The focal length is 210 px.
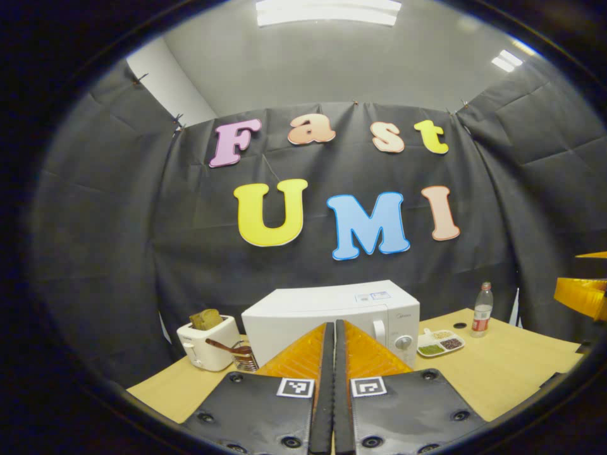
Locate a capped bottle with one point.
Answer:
(482, 309)

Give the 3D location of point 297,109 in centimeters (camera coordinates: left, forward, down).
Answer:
(7.0, 112.9, -89.0)

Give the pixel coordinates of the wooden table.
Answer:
(497, 373)

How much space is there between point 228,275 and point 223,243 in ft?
0.536

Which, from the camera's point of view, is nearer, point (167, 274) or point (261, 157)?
point (167, 274)

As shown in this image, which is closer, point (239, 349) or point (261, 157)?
point (239, 349)

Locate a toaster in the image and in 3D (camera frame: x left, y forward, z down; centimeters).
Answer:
(204, 349), at (31.2, 44.4, 40.0)

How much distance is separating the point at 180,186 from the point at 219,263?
551mm

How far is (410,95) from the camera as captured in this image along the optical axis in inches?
68.98

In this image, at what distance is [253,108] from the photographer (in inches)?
95.24

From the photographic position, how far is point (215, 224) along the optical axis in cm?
90.3

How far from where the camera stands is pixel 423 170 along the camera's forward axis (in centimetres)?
91.4

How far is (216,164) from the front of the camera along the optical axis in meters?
1.025

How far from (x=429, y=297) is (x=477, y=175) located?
0.861 meters

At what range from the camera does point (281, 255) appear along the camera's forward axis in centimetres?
86.7

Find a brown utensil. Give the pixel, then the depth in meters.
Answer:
[238, 350], 0.485 meters

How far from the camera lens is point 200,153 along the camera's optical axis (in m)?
1.044

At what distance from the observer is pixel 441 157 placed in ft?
3.035

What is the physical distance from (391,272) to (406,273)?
0.079 metres

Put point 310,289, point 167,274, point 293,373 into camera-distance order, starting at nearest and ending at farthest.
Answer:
point 293,373 < point 310,289 < point 167,274

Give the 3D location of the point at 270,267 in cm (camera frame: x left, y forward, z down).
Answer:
(14.5, 85.7, 19.7)
